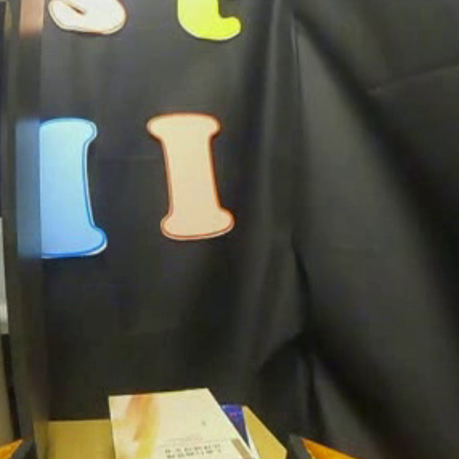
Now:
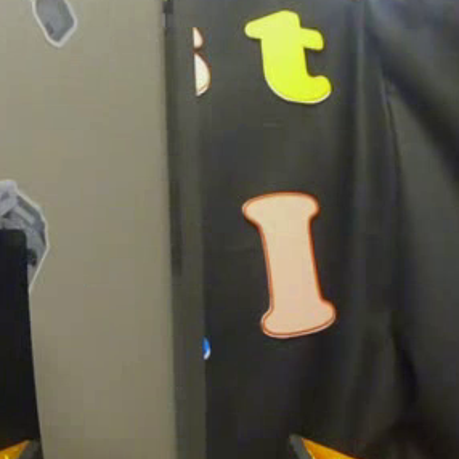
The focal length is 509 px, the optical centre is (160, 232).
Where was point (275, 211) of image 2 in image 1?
[177, 128]
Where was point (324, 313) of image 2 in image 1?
[223, 221]
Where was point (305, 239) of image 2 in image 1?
[206, 155]
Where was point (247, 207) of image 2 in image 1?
[151, 125]
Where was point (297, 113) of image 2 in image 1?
[206, 47]
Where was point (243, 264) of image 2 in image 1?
[144, 172]
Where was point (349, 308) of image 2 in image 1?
[253, 222]
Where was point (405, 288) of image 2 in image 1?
[305, 205]
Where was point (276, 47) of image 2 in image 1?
out of view
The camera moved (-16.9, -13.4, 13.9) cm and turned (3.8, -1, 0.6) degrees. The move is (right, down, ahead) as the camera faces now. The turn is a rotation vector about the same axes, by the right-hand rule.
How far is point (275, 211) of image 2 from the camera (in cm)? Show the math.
In image 1: (177, 128)
Lens distortion: too large to triangulate
Estimated depth ~ 96.6 cm
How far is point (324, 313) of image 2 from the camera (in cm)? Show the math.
In image 1: (223, 221)
Lens distortion: too large to triangulate
Estimated depth ~ 97.6 cm
